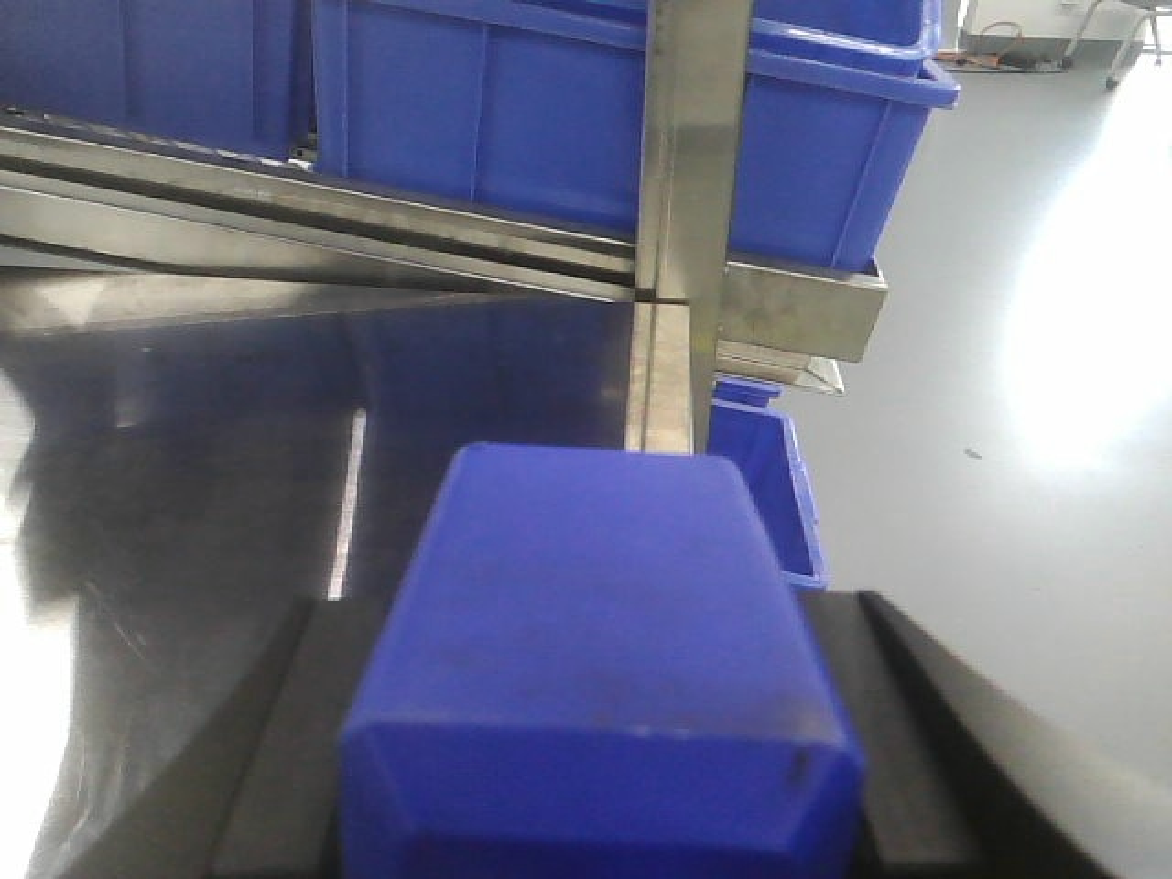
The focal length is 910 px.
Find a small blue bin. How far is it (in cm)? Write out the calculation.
Location: (596, 696)
Endpoints: (370, 661), (821, 661)
Apparent size = 821 - 370 = 451 px
Physical size ≈ 3.7 cm
Depth = focal length * physical size / apparent size = 910 * 3.7 / 451 = 7.5 cm
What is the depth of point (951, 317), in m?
2.275
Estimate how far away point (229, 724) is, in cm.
8.7
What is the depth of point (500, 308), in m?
0.646
